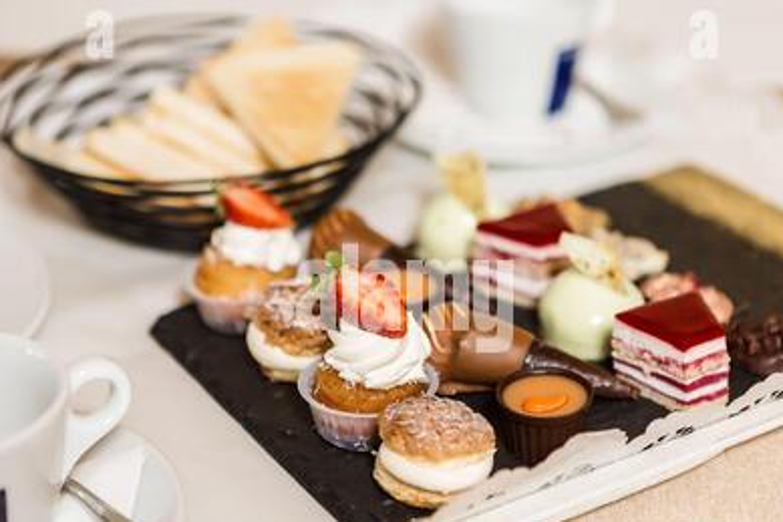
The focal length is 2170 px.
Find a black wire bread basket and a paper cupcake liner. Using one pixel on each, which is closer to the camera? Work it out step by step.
Black wire bread basket: at (158, 63), depth ≈ 100.0 cm
Paper cupcake liner: at (345, 420), depth ≈ 74.3 cm
Compare the depths: 74.3 < 100.0
Answer: paper cupcake liner
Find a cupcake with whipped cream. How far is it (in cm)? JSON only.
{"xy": [365, 359], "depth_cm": 74.0}
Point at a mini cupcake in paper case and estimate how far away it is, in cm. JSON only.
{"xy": [244, 256], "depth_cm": 81.6}
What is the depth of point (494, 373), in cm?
77.2
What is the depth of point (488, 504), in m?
0.71
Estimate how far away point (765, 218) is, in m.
0.91
